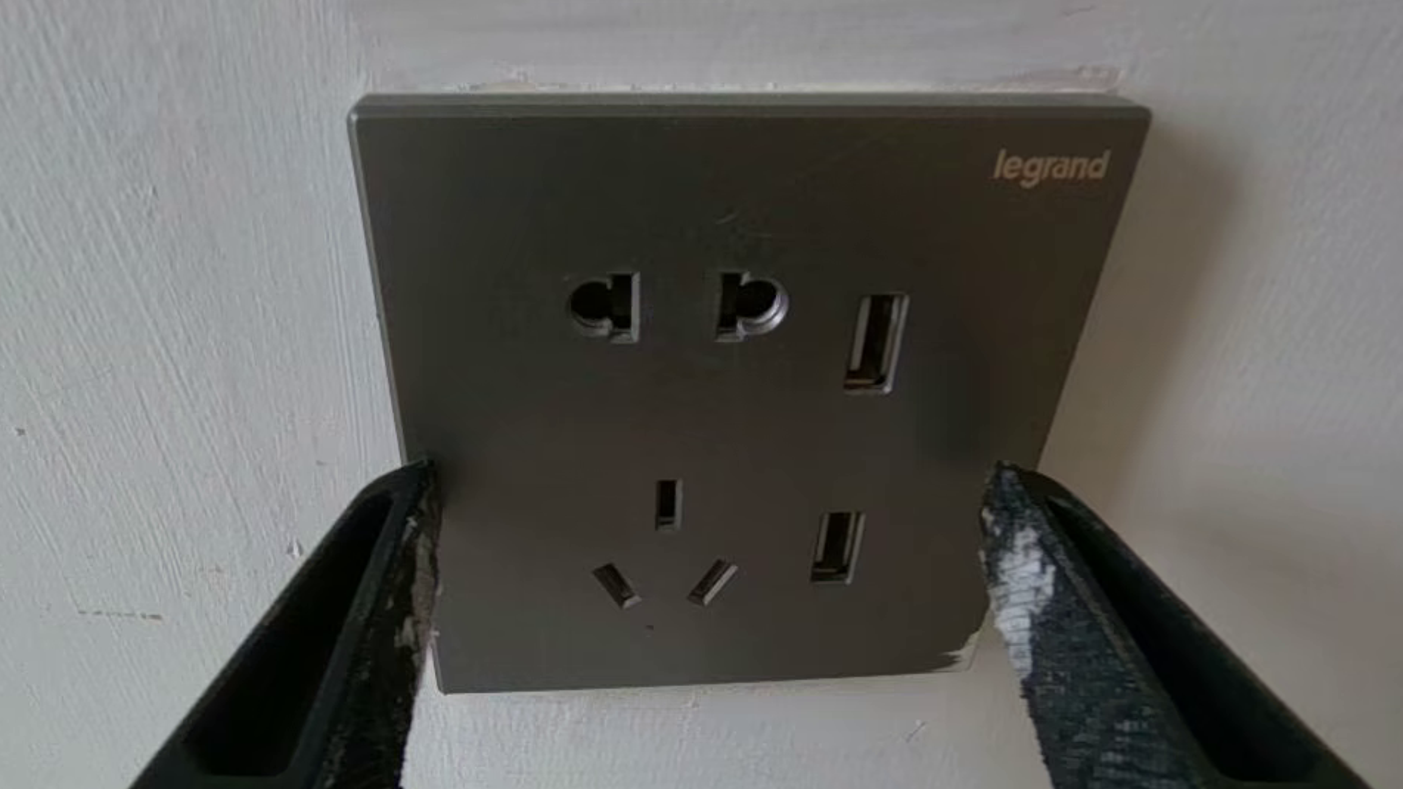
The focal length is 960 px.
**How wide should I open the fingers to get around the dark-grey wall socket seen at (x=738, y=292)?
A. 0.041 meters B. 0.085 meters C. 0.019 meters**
B. 0.085 meters

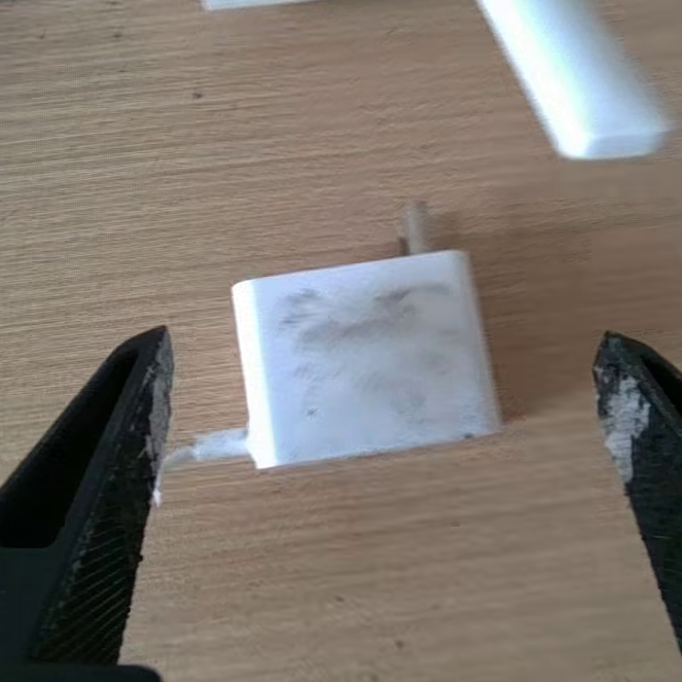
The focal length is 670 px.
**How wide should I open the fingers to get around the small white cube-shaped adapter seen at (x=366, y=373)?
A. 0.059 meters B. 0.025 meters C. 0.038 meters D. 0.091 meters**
A. 0.059 meters

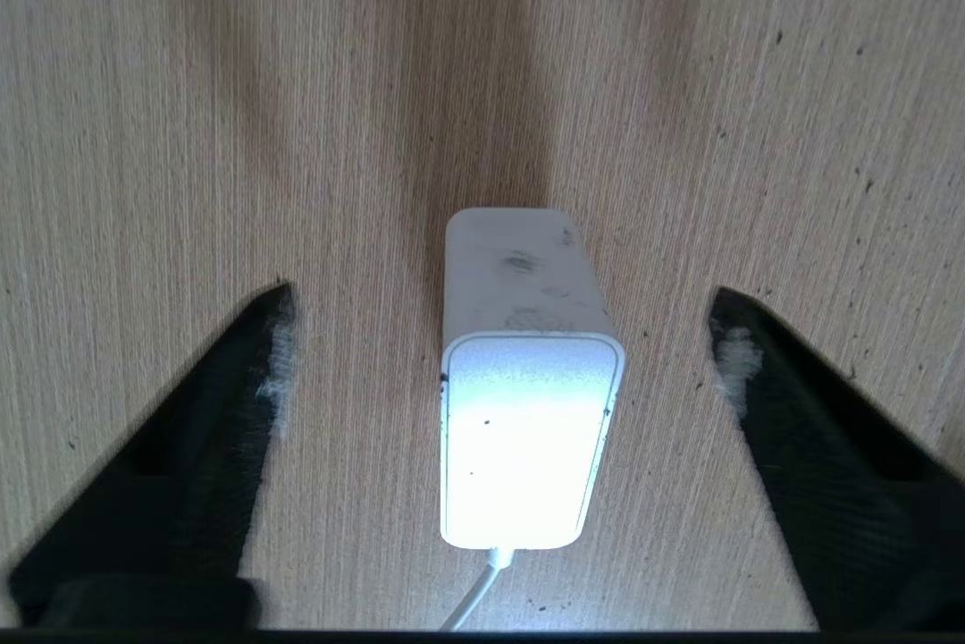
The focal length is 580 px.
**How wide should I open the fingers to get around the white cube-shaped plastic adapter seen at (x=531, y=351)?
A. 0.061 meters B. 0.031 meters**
B. 0.031 meters

